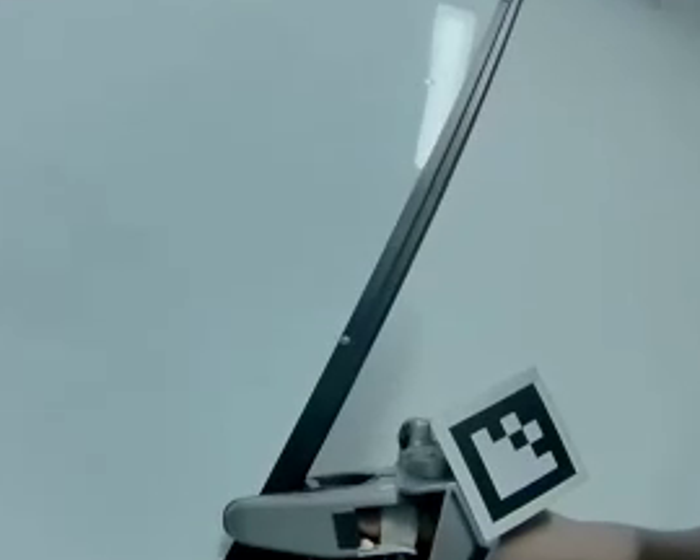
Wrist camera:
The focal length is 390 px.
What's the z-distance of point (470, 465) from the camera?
17.1 centimeters.

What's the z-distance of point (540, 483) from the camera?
17.0 centimeters.

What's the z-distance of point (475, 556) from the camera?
16.2 centimeters.

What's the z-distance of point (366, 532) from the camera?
17.9 centimeters.

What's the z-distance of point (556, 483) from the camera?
17.0 centimeters.

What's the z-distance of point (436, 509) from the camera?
17.5 centimeters.

